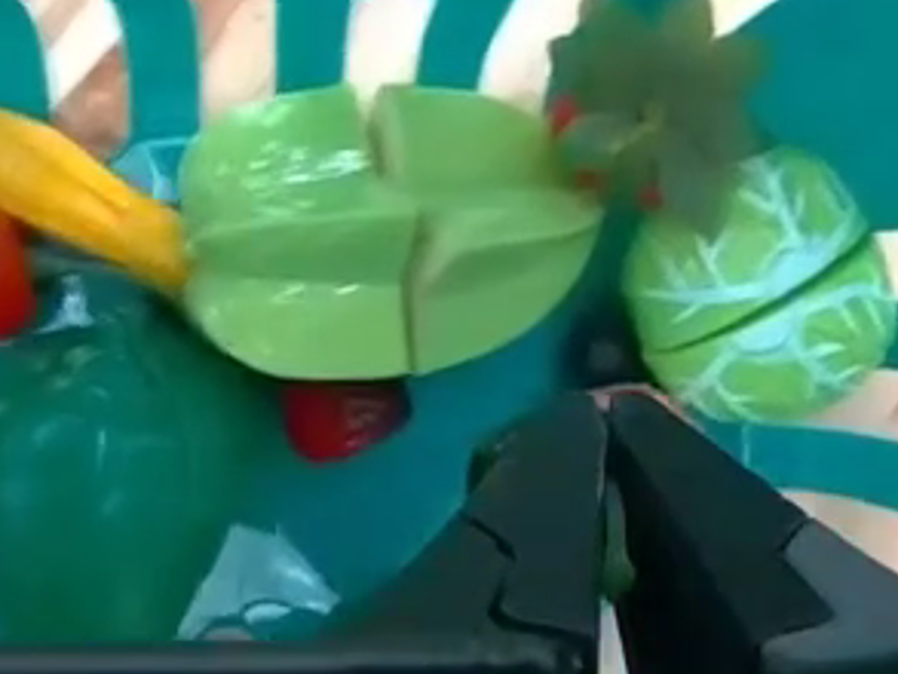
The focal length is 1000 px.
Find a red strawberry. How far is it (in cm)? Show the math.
Position in the image: (341, 415)
Edge pixels: (286, 421), (406, 421)
Apparent span = 406 - 286 = 120 px
Real span ≈ 2.2 cm
Depth = focal length * real span / apparent span = 1000 * 2.2 / 120 = 18.3 cm
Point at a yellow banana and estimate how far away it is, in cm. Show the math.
Position in the image: (19, 166)
Edge pixels: (39, 227), (82, 149)
Apparent span = sqrt((82 - 39)^2 + (227 - 149)^2) = 89 px
Real span ≈ 1.6 cm
Depth = focal length * real span / apparent span = 1000 * 1.6 / 89 = 18.0 cm
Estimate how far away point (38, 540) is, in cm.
14.8
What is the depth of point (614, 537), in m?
0.091
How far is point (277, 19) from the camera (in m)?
0.188
